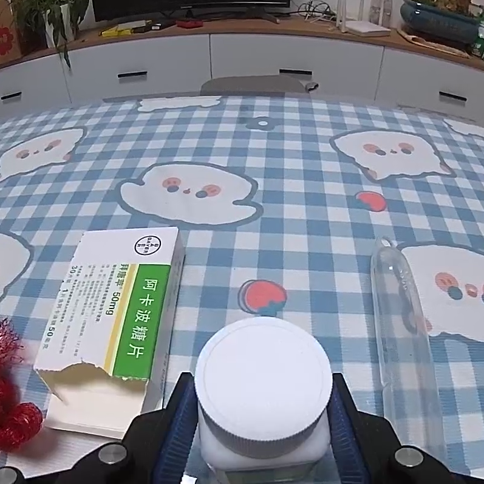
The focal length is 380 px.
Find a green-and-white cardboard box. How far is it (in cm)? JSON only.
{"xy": [102, 358], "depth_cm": 15.2}
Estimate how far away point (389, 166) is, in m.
0.289
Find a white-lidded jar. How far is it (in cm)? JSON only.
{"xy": [263, 378], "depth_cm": 9.7}
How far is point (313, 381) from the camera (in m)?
0.096
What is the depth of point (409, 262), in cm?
22.3
